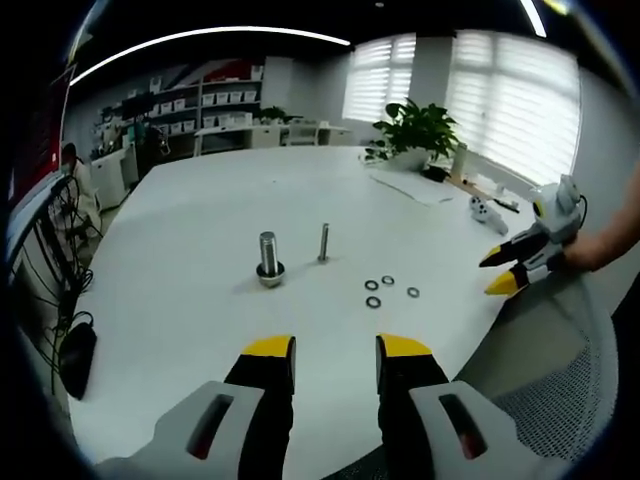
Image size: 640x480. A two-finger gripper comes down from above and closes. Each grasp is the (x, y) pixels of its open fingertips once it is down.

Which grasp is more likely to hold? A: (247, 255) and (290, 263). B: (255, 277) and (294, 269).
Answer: A

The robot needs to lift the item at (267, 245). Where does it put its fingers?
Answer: [[255, 255], [283, 260]]

